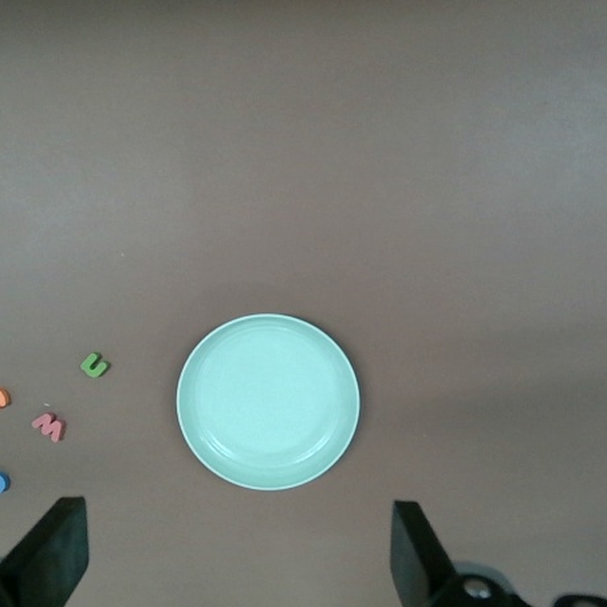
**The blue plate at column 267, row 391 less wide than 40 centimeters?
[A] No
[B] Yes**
B

